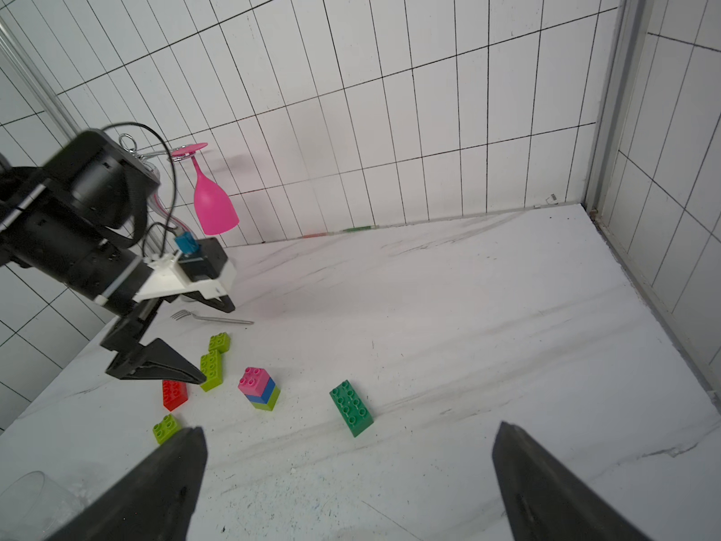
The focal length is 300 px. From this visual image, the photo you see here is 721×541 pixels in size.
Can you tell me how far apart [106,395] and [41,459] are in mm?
115

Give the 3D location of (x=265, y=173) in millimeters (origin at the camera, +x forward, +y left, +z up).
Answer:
(742, 239, 225)

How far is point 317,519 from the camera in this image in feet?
1.111

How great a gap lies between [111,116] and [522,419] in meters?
1.021

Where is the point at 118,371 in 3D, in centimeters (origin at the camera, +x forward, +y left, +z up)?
(29.0, 24.2, -9.4)

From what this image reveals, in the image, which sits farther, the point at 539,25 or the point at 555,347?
the point at 539,25

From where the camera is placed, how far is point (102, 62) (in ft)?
2.107

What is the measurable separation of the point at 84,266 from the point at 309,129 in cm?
50.1

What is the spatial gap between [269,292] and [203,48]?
1.580 ft

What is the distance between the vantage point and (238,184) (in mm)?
774

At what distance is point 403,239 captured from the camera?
69.4 cm

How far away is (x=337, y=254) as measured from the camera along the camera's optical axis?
0.718 meters

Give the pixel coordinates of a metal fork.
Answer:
[211, 318]

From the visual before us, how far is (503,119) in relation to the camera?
23.11 inches

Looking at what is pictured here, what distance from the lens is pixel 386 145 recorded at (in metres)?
0.653

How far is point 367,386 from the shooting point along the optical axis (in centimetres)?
44.7

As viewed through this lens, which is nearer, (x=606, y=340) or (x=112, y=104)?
(x=606, y=340)

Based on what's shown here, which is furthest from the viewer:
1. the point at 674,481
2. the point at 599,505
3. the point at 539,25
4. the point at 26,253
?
the point at 539,25
